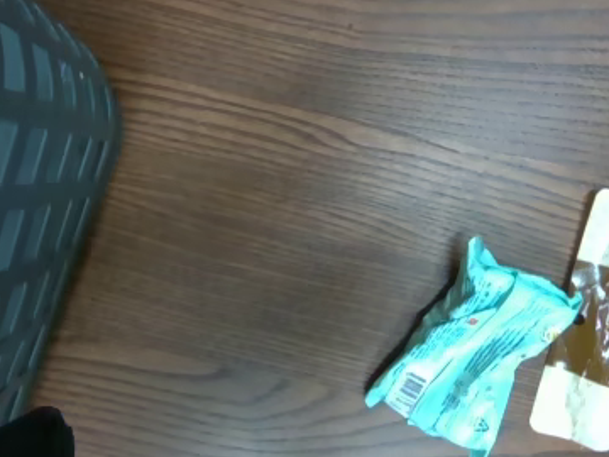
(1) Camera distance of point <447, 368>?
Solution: About 31.0 cm
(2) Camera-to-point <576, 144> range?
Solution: About 31.3 cm
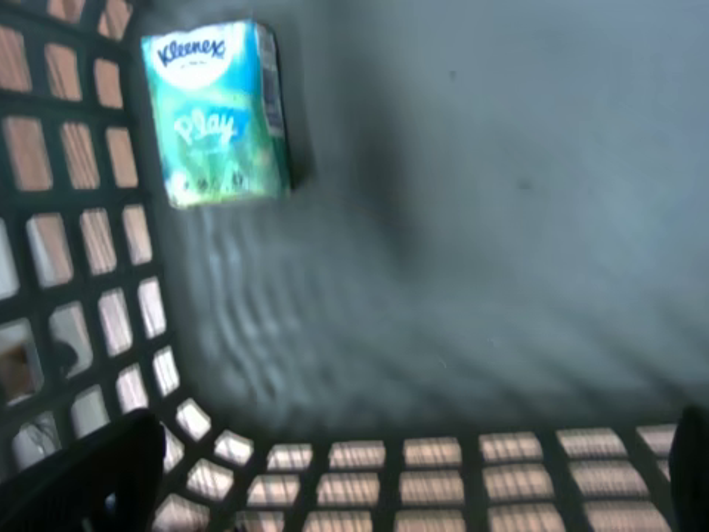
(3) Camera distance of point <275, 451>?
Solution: About 24.5 cm
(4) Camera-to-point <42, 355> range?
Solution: About 18.1 cm
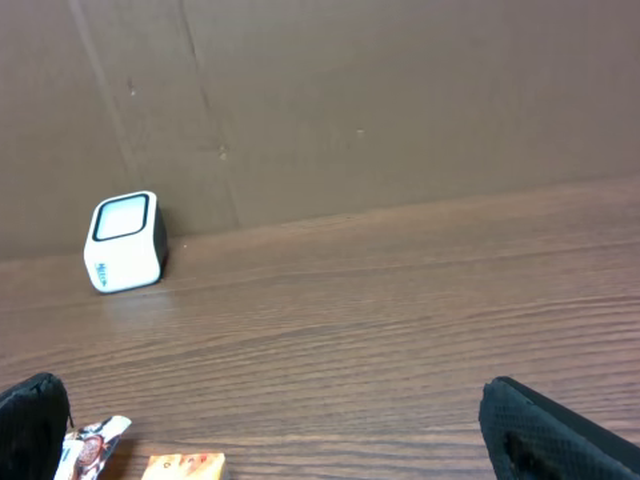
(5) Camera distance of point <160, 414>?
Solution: About 33.7 cm
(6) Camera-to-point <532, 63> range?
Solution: About 54.3 cm
